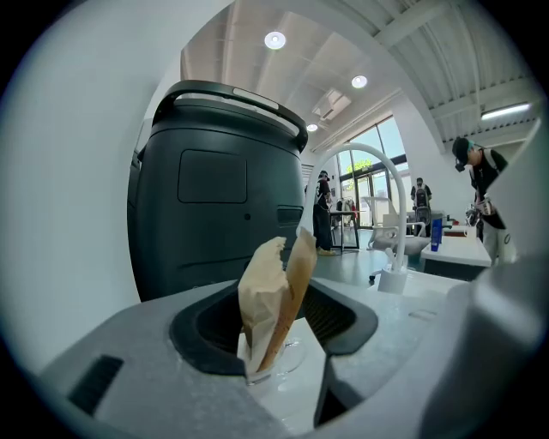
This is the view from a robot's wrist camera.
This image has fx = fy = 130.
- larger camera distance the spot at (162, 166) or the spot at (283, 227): The spot at (283, 227).
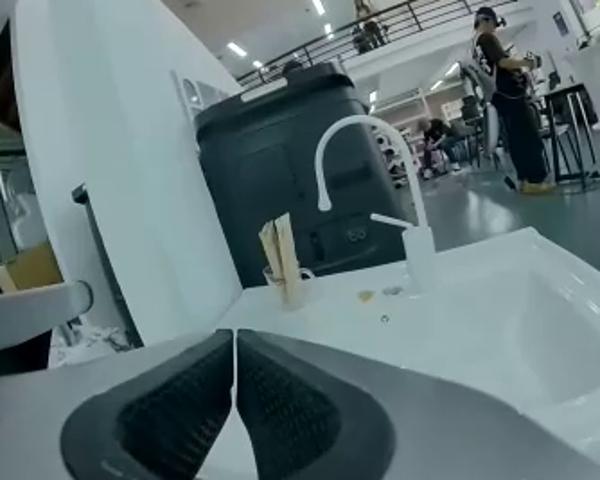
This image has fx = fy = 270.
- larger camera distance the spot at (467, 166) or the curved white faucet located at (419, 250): The spot at (467, 166).
